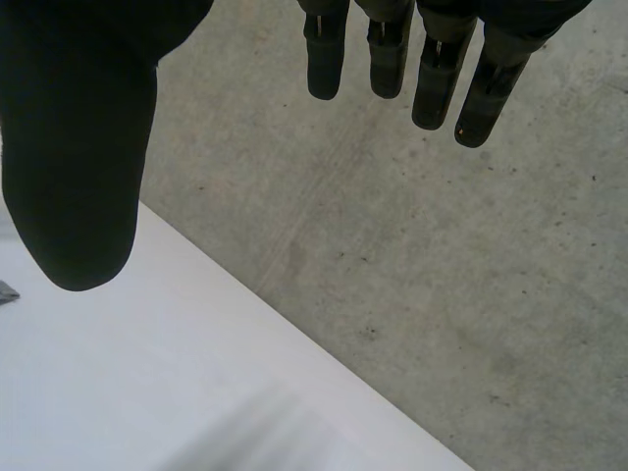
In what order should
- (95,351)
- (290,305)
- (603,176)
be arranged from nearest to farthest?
(95,351), (603,176), (290,305)

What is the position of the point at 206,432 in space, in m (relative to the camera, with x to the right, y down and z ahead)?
(-0.096, 0.184, 0.354)

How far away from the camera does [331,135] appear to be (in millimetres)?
666

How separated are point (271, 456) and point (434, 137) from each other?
49.3 centimetres

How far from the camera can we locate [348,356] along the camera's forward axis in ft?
2.129

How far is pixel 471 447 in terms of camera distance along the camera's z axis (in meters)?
0.578

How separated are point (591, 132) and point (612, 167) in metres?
0.055

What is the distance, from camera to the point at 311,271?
67.6 cm

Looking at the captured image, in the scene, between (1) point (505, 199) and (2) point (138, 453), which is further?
(1) point (505, 199)

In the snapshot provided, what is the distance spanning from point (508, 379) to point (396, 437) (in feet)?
0.612

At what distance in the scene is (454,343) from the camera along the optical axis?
0.590 metres

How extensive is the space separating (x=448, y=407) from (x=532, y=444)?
0.119m

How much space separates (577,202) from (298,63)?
49.8 cm

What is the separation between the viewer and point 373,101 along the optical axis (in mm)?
640

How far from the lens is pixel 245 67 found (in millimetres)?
728

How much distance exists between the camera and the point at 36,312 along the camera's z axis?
37.3cm

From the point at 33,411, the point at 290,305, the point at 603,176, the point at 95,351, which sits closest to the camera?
the point at 33,411

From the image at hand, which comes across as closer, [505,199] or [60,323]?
[60,323]

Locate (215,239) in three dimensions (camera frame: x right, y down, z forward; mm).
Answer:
(-183, 15, 747)

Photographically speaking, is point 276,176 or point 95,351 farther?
point 276,176

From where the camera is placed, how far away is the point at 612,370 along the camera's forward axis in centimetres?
51.9

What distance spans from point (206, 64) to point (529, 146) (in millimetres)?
599

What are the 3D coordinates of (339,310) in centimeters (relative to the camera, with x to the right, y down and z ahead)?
(4.8, 13.3, 65.7)
